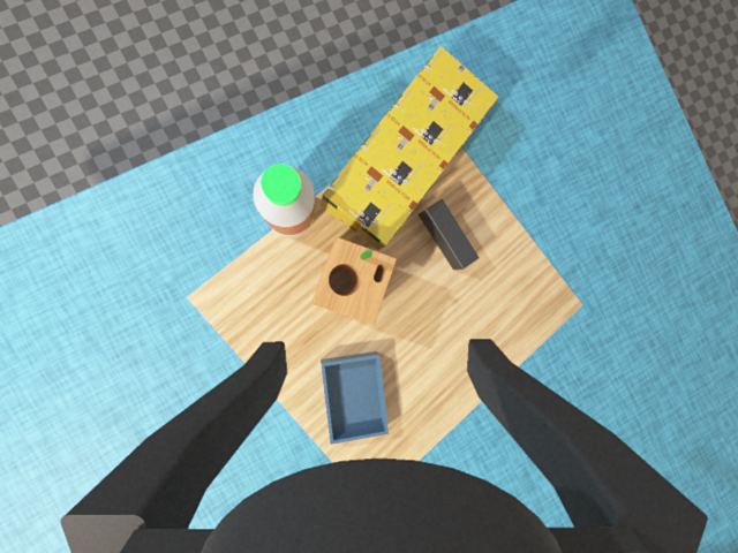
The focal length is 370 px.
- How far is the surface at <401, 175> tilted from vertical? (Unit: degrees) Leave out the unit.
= 90
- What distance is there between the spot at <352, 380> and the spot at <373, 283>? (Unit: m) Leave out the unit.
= 0.13
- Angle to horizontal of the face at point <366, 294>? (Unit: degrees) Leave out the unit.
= 0
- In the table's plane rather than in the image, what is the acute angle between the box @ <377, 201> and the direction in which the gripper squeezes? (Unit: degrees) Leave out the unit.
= 52
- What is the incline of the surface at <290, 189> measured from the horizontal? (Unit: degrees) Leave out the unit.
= 1
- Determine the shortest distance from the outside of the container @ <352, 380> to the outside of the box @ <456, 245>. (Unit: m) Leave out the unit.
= 0.13
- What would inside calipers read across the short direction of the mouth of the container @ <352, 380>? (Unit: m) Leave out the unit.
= 0.06
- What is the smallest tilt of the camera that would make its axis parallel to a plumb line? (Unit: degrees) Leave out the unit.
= 9
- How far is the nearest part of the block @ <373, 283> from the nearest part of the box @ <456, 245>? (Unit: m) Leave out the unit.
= 0.07
